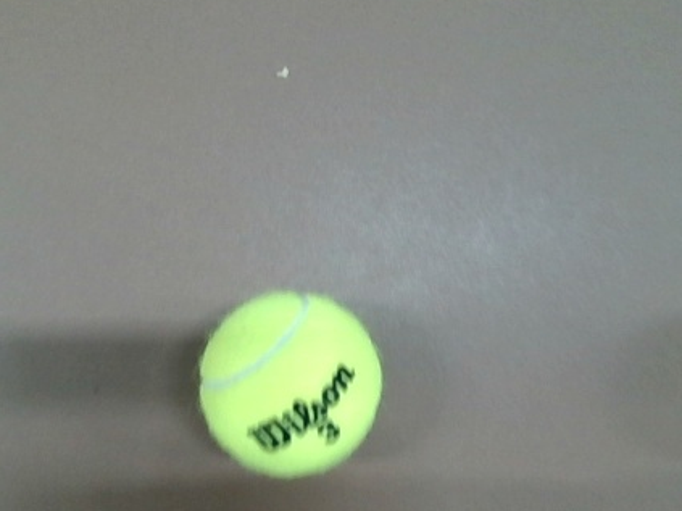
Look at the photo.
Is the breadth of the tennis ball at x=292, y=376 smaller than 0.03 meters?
Nope
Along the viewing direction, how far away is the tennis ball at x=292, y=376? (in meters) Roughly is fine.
0.21 meters
